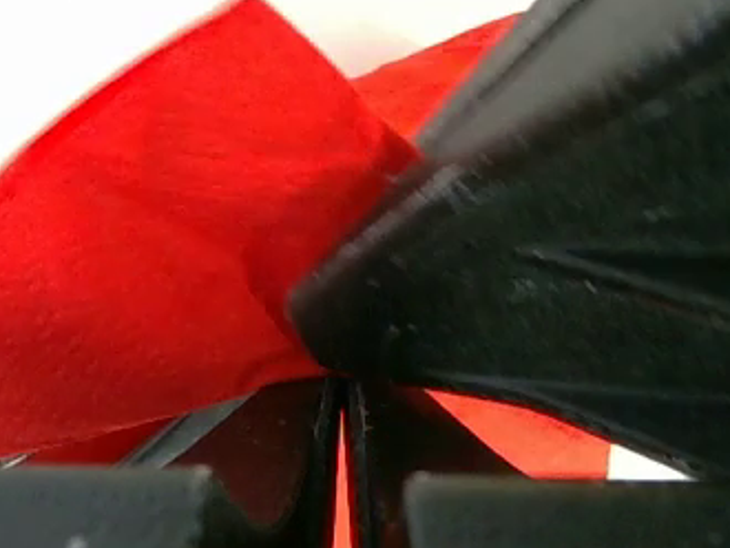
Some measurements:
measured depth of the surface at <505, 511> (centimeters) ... 3.4
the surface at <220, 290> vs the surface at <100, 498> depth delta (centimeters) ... 7.5
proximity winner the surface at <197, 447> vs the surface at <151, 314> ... surface at <197, 447>
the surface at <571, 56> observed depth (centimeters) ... 6.4
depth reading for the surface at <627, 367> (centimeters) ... 8.4
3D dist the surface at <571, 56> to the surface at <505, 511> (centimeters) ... 4.0
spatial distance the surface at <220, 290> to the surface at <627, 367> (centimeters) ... 5.1
